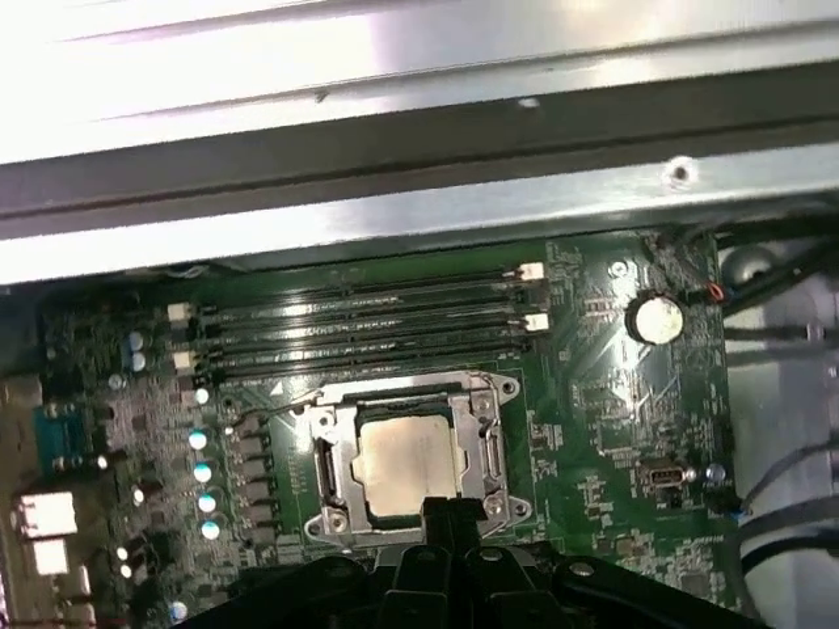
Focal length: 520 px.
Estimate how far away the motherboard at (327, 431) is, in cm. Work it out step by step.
Actual size ≈ 31.1 cm
Endpoints: (38, 441), (728, 418)
Apparent size = √((728 - 38)² + (441 - 418)²) = 690 px
Depth = focal length × actual size / apparent size = 520 × 31.1 / 690 = 23.4 cm
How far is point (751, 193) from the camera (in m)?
0.079
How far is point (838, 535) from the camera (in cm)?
24.3
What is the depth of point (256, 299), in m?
0.234
